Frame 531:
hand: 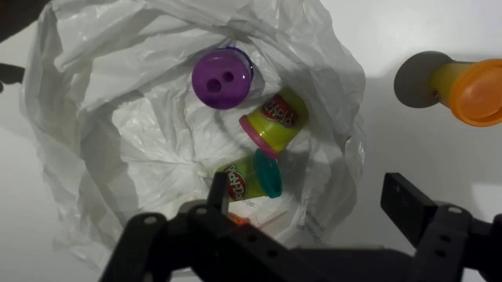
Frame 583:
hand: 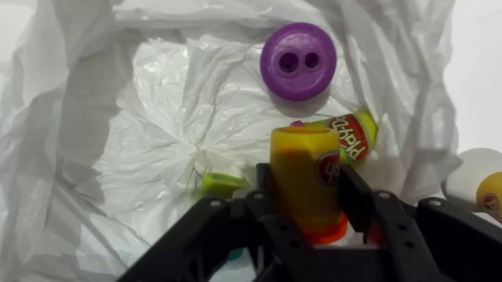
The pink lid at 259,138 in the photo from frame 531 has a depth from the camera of 24 centimetres.
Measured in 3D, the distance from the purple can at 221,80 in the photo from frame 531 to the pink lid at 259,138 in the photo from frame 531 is 6 centimetres.
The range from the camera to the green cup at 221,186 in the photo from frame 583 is 21 centimetres.
